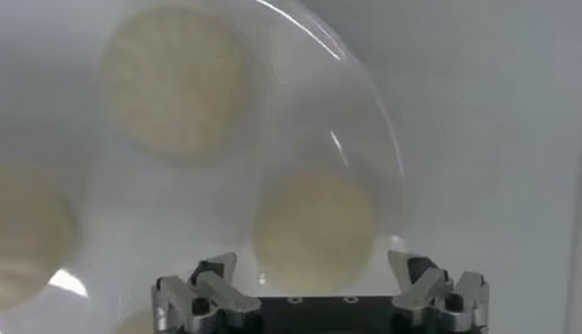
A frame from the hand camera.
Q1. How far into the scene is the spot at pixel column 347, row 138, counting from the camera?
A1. 253 millimeters

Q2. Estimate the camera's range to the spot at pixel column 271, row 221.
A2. 249 millimeters

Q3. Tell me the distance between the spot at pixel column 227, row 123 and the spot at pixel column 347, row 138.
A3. 78 millimeters

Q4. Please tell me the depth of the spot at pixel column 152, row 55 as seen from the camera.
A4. 219 millimeters

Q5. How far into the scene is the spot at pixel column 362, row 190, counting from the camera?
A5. 262 millimeters

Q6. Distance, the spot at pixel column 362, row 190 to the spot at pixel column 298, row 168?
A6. 48 millimeters

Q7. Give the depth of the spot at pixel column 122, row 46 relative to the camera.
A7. 214 millimeters

